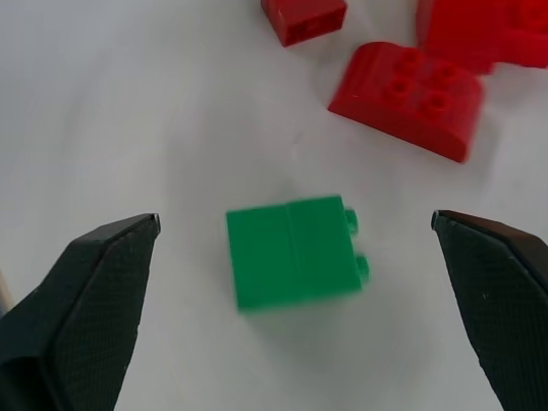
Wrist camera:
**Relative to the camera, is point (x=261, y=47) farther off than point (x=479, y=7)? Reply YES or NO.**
YES.

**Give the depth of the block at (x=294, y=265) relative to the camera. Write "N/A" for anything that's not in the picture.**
Around 4.8 inches.

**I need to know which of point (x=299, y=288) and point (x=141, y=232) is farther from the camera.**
Point (x=299, y=288) is farther.

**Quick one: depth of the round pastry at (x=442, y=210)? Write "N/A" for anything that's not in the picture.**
N/A

